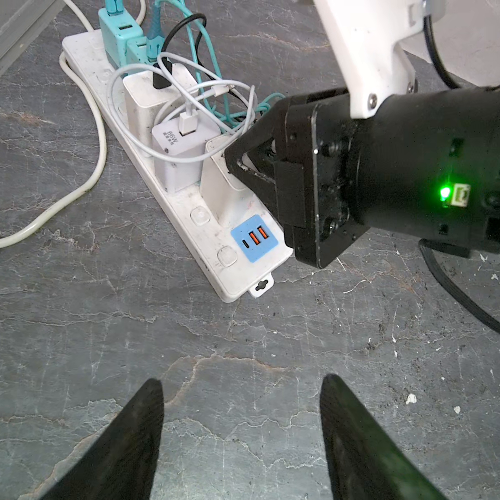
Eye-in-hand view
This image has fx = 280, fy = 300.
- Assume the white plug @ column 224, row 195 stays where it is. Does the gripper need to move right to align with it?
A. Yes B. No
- B
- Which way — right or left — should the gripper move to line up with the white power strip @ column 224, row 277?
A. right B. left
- B
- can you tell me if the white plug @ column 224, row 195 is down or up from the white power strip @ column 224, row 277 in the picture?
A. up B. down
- A
